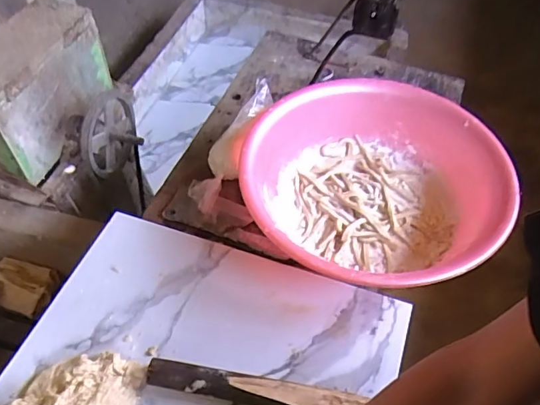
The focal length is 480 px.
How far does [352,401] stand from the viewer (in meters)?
0.592

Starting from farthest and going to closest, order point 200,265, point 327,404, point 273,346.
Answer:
point 200,265, point 273,346, point 327,404

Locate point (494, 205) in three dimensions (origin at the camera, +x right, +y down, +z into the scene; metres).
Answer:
(0.346, 0.005, 0.726)

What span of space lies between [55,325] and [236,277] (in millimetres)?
263

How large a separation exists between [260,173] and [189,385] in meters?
0.352

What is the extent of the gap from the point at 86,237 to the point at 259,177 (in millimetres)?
489

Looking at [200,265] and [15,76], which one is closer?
[200,265]

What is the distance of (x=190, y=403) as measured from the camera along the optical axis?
61.5 centimetres

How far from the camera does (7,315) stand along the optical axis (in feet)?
3.619

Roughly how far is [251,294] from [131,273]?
18.7 centimetres

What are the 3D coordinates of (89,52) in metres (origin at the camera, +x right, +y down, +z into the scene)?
(-0.417, -0.346, 1.145)

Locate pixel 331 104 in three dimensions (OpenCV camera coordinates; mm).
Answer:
(114, -180, 887)

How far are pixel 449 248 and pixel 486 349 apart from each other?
413 millimetres

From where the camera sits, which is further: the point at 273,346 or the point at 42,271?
the point at 42,271

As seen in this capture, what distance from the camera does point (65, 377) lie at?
617 millimetres

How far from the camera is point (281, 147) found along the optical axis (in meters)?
0.865

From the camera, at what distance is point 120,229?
78.1 cm

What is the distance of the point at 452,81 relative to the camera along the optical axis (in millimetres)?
1061

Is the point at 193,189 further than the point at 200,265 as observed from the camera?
Yes

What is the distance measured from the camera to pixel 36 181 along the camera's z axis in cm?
108.4

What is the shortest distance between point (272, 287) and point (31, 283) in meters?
0.690

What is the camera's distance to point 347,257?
2.503 ft

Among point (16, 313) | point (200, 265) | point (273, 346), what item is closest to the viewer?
point (273, 346)
